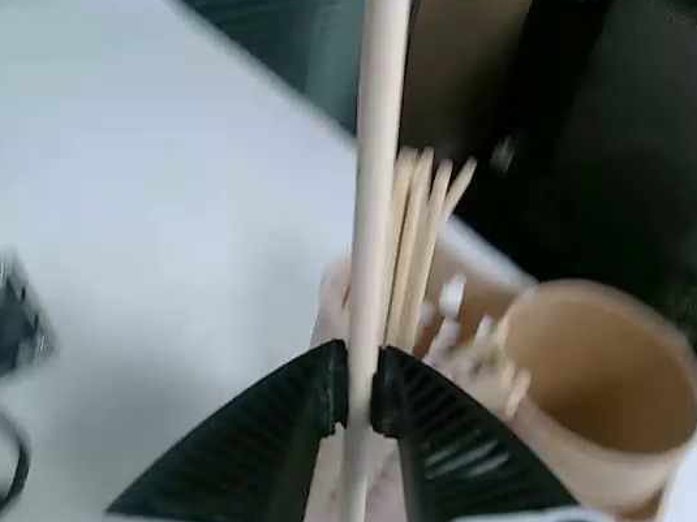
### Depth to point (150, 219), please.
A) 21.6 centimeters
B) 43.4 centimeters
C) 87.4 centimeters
B)

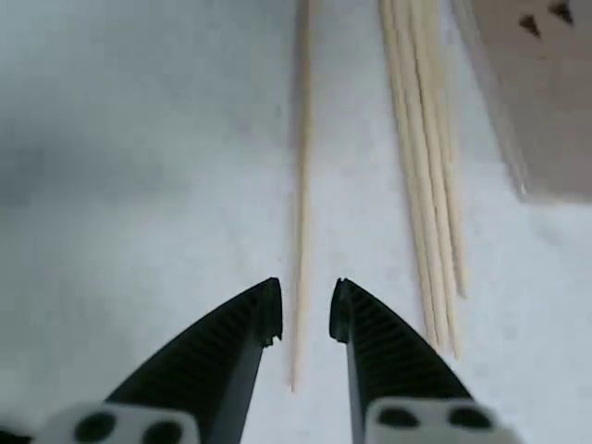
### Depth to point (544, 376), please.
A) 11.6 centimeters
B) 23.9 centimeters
B)

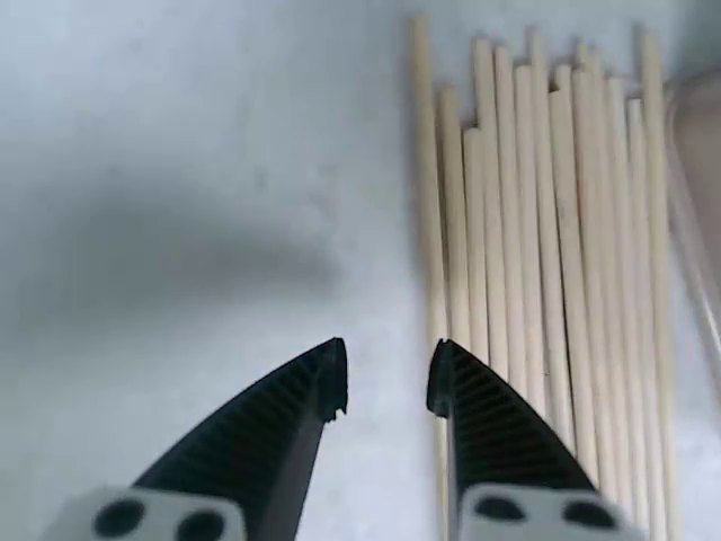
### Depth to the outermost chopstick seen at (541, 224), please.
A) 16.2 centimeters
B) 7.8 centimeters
A)

